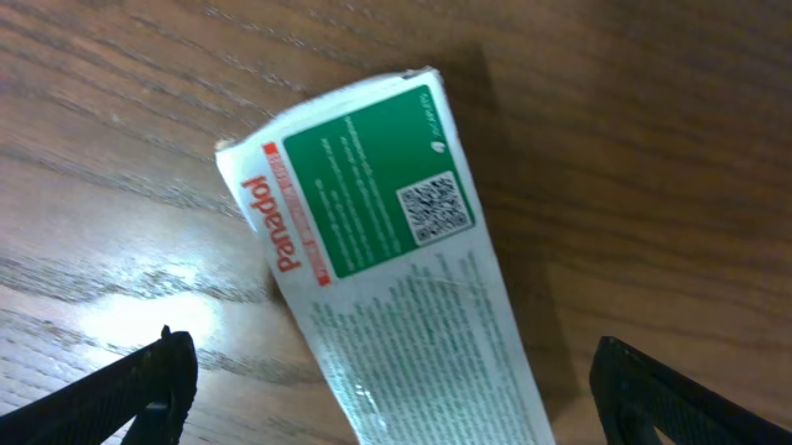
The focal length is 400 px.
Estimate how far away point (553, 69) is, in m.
0.11
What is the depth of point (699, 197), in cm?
11.9
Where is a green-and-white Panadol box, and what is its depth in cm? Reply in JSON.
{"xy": [348, 177], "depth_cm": 8.9}
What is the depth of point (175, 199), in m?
0.11
